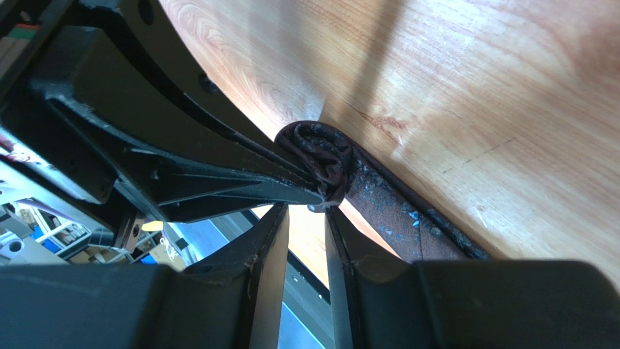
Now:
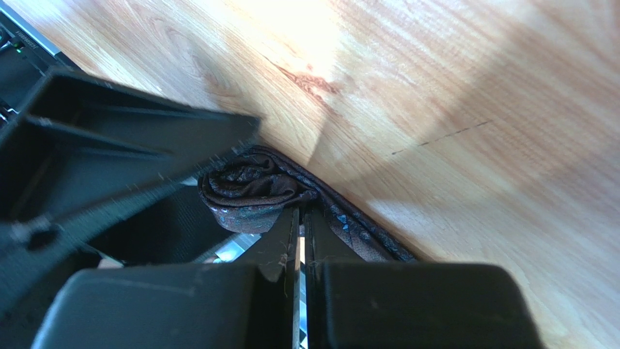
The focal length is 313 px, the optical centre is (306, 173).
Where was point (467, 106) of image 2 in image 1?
[497, 129]
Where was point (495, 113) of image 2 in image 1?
[517, 132]
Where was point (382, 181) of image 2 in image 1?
[434, 198]
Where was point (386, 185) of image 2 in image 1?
[437, 202]
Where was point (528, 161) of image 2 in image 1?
[543, 165]
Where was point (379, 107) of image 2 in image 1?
[435, 135]
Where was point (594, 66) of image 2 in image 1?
[570, 97]
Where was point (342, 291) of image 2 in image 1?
on the gripper
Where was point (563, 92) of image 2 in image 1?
[557, 115]
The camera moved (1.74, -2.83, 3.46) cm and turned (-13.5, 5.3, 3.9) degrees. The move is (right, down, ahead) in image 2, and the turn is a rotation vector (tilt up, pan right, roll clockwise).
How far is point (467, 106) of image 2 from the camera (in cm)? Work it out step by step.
In image 1: (497, 129)
Lens distortion: small
With the camera's turn undone = (497, 129) rotated by (13.5, -5.3, -3.9) degrees = (464, 42)
Disparity in y = 42 - 106 = -64 px
Pixels from centre = 42 - 173 = -131 px
Depth = (focal length * move down - pixels from centre * move ahead) / disparity = (313 * (-2.83) - (-131) * 3.46) / (-64) = (-885.79 - (-453.26)) / (-64) = -432.53 / (-64) = 6.8 cm
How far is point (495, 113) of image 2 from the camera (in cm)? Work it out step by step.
In image 1: (517, 132)
Lens distortion: small
With the camera's turn undone = (517, 132) rotated by (13.5, -5.3, -3.9) degrees = (483, 44)
Disparity in y = 44 - 113 = -69 px
Pixels from centre = 44 - 173 = -129 px
Depth = (focal length * move down - pixels from centre * move ahead) / disparity = (313 * (-2.83) - (-129) * 3.46) / (-69) = (-885.79 - (-446.34)) / (-69) = -439.45 / (-69) = 6.4 cm
